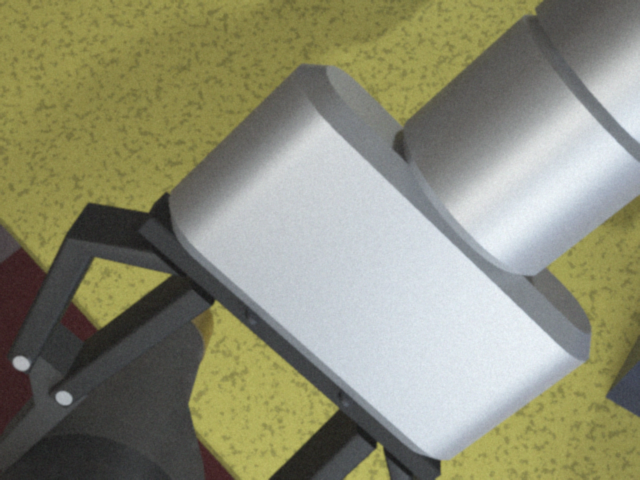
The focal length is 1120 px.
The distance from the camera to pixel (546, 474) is 65.8 centimetres.
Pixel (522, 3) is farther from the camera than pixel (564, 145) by 54.6 centimetres.
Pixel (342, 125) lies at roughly 26.1 centimetres from the camera.
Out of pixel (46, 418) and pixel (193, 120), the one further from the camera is pixel (193, 120).
